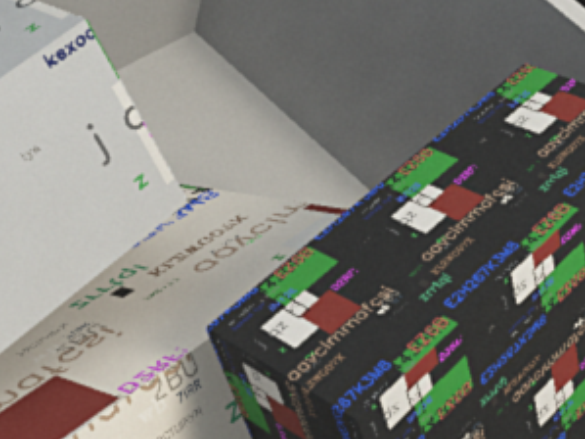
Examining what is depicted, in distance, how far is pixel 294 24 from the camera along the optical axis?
0.624m

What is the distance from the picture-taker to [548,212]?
37.5cm

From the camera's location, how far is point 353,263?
380 mm

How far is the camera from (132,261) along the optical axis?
1.525 ft

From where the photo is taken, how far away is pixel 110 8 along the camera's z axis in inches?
24.21

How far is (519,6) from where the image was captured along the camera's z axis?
51.4 cm

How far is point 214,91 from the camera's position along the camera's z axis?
26.12 inches
